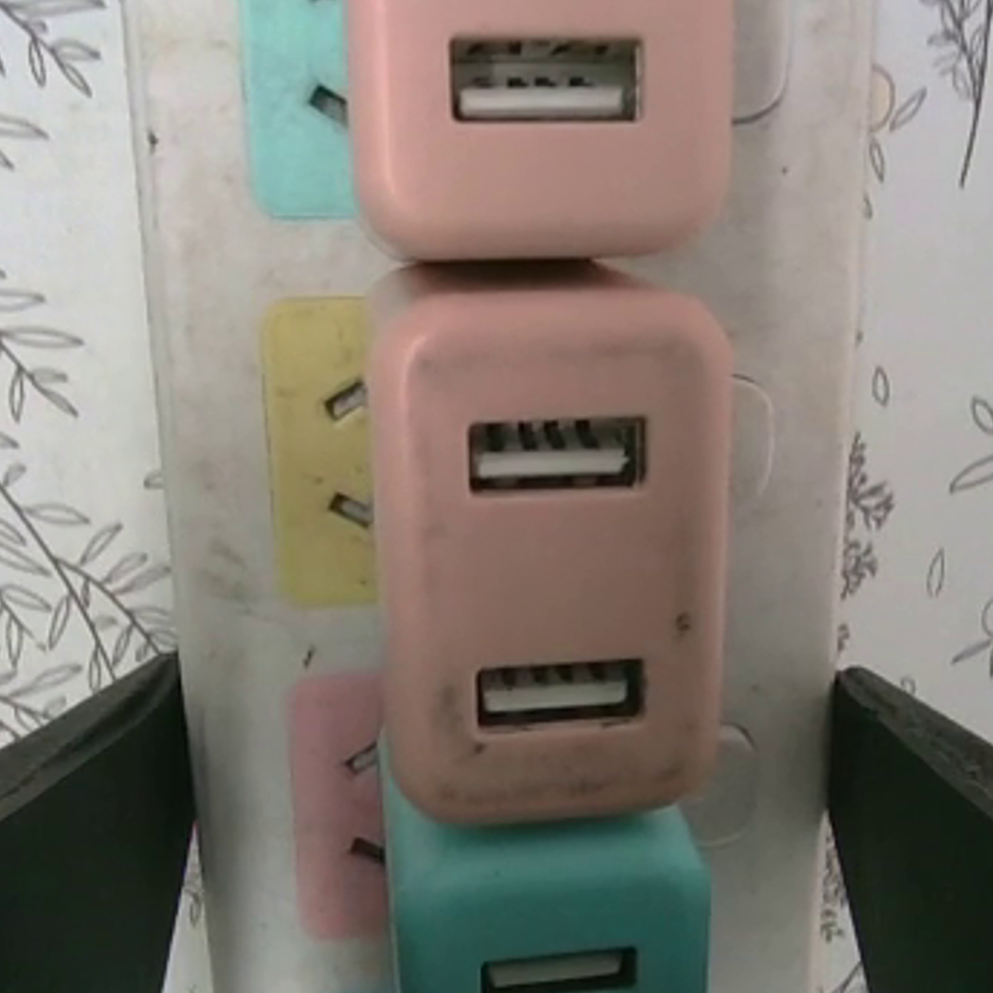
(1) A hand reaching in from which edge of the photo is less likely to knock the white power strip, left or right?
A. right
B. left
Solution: B
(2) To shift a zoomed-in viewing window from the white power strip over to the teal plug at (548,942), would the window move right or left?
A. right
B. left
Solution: B
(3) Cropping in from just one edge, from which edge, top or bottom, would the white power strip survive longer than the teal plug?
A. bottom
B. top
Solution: A
